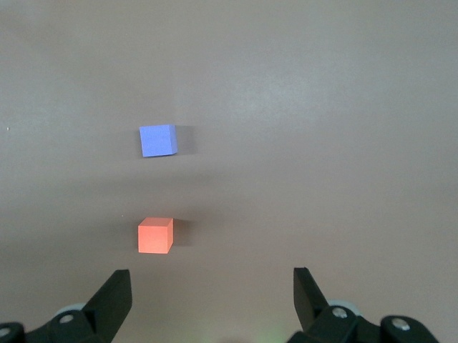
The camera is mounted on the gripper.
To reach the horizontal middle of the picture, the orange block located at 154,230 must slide right.
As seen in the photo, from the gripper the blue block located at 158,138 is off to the left.
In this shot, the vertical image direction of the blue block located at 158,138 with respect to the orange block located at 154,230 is up.
